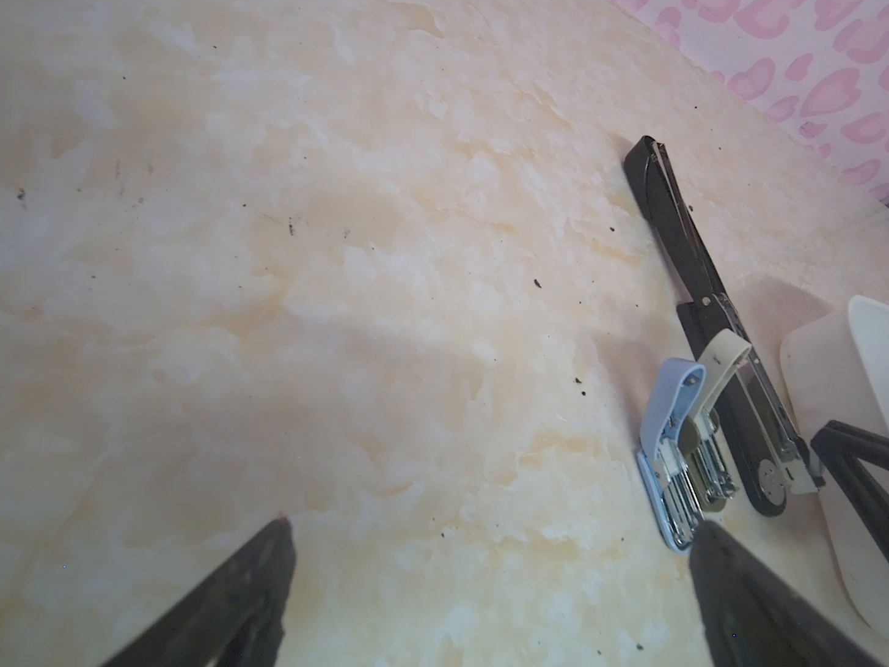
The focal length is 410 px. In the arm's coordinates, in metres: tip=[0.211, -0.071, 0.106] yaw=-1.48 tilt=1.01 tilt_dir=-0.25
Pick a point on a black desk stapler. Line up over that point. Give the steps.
Black desk stapler: pixel (766, 445)
Where the gripper would land: (371, 537)
Error right in the picture ≈ 0.265 m
Error up in the picture ≈ 0.048 m
Picture right, in the arm's axes = (cos(yaw), sin(yaw)) = (cos(-1.48), sin(-1.48)) = (0.091, -0.996)
Picture up, in the arm's axes = (-sin(yaw), cos(yaw)) = (0.996, 0.091)
Move = error right × picture right + error up × picture up = 0.265 × (0.091, -0.996) + 0.048 × (0.996, 0.091) = (0.072, -0.260) m
Target = tip + move = (0.211, -0.071) + (0.072, -0.260) = (0.283, -0.331) m
Length of the move = √(0.072² + (-0.260)²) = 0.270 m
Lined up before the move (within 0.02 m)? 0.270 ≥ 0.02, so no
